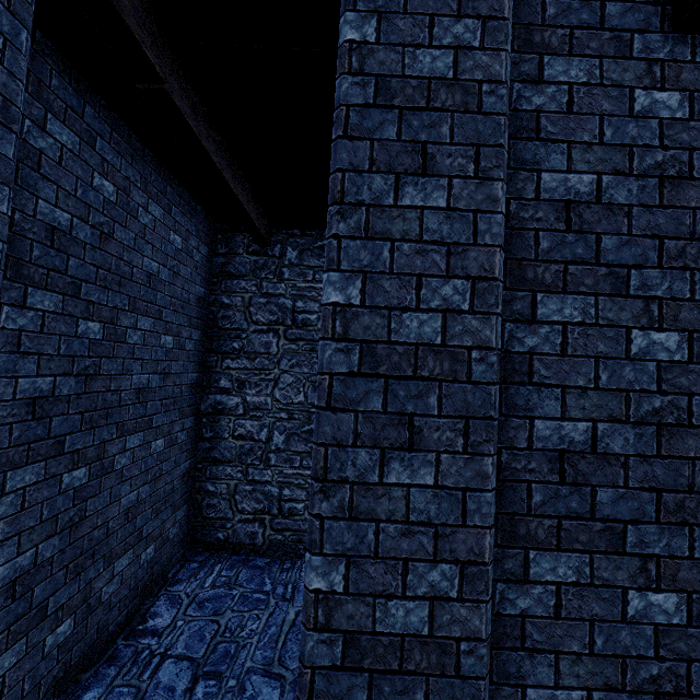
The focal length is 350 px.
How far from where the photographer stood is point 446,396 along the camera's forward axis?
187cm

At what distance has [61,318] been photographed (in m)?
3.23

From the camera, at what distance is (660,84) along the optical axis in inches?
85.6

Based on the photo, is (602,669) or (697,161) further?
(697,161)

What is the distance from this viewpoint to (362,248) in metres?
1.91

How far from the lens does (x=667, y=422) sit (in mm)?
2057

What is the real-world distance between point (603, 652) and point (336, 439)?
1957 millimetres

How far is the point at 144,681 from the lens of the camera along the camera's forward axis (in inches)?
145

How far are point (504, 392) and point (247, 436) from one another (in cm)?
530

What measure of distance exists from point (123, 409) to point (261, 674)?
11.1ft

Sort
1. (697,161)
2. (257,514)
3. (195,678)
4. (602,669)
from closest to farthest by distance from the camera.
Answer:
(602,669), (697,161), (195,678), (257,514)

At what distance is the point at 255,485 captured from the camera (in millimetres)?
6332

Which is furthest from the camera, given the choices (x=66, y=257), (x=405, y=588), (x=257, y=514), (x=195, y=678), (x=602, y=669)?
(x=257, y=514)

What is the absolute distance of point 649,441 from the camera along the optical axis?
6.73 ft

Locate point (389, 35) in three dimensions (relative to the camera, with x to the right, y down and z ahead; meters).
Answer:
(0.23, -1.78, 1.98)

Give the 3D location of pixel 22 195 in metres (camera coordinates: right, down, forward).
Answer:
(-2.60, -1.23, 2.78)

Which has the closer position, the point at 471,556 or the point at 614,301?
the point at 471,556

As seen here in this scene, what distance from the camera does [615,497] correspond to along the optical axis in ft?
6.66

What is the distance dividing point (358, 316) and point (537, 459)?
134 centimetres

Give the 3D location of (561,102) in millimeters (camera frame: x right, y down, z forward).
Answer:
(1311, -1535, 2168)

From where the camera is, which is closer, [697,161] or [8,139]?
[697,161]

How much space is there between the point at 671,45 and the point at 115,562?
6882mm

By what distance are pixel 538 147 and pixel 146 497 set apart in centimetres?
576
